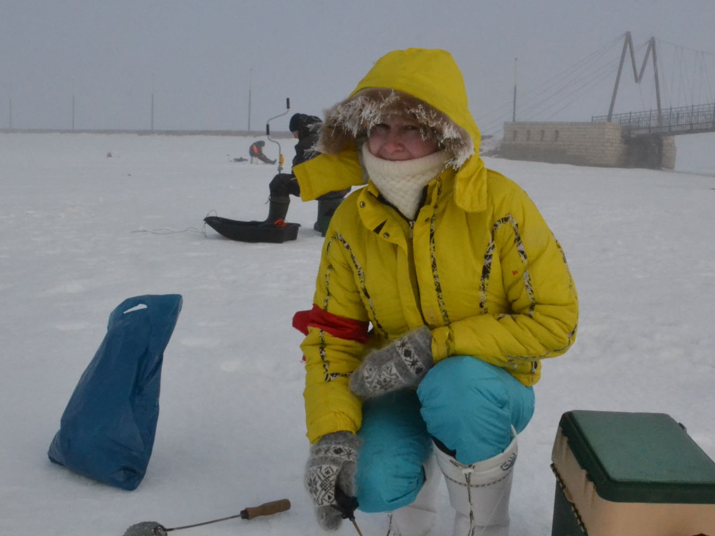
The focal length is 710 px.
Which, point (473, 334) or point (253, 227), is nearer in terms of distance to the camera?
point (473, 334)

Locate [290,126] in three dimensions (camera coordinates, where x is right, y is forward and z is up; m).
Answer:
(-0.63, 6.95, 1.35)

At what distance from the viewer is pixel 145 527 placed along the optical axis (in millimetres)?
1915

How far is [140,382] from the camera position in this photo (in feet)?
7.64

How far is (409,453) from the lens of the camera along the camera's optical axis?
173 centimetres

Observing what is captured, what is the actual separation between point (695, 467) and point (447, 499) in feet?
3.36

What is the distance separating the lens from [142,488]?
2.29m

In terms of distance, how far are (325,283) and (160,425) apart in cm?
124

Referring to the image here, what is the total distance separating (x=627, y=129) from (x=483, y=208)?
114 feet

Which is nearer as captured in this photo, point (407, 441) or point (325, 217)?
point (407, 441)

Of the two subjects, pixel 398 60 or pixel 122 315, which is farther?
pixel 122 315

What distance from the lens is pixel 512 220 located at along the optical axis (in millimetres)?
1654

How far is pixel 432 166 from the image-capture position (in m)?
1.71

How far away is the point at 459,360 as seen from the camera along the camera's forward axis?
1609mm

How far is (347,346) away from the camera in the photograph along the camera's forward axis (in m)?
1.88

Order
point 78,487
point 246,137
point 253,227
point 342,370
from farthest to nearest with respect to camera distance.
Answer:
point 246,137, point 253,227, point 78,487, point 342,370

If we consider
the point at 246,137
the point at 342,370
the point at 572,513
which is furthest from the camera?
the point at 246,137

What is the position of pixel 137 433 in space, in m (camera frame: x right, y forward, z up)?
(-0.67, 2.27, -0.51)

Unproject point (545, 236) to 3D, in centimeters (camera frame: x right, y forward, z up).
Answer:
(45, 167, 8)

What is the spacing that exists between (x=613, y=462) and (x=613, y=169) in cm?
2622

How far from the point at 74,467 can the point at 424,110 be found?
1.56 m

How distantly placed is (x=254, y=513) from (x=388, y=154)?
1079 millimetres

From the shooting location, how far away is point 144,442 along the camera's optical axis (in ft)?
7.54
